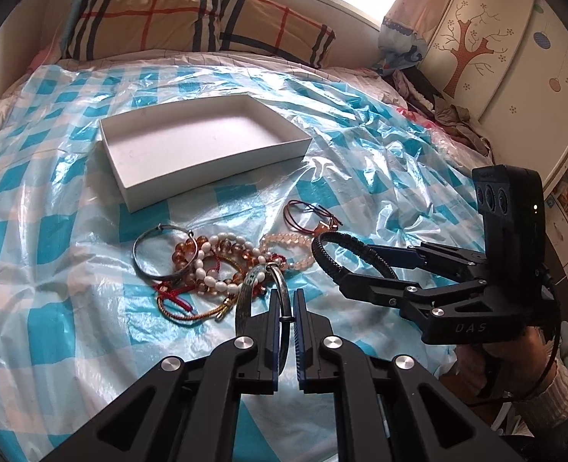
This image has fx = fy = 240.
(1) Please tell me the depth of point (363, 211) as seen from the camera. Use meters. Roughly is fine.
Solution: The camera is 0.33 meters from point (363, 211).
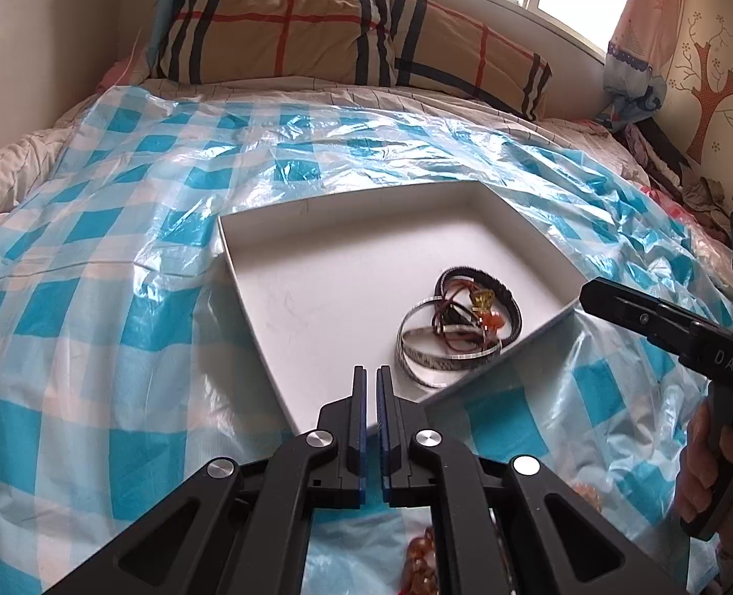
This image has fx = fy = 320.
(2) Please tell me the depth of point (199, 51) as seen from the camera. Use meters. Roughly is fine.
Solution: The camera is 0.52 meters from point (199, 51).
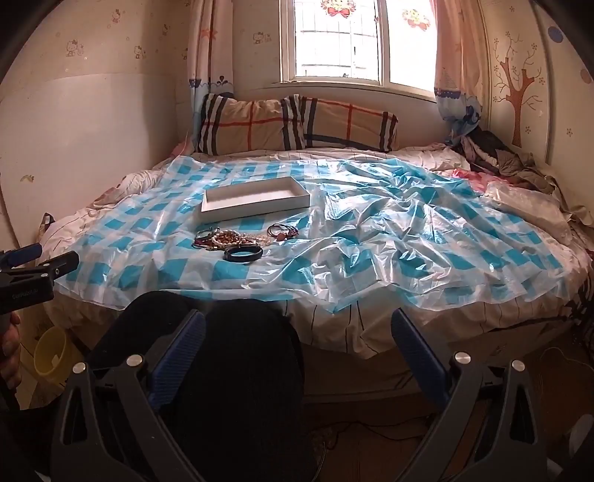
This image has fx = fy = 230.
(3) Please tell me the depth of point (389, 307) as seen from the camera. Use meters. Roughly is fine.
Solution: The camera is 0.25 meters from point (389, 307).
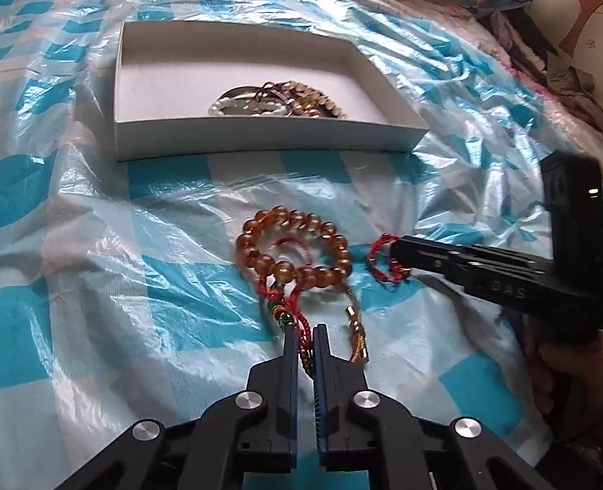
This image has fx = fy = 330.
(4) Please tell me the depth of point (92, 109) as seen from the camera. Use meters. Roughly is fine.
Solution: The camera is 0.22 meters from point (92, 109).
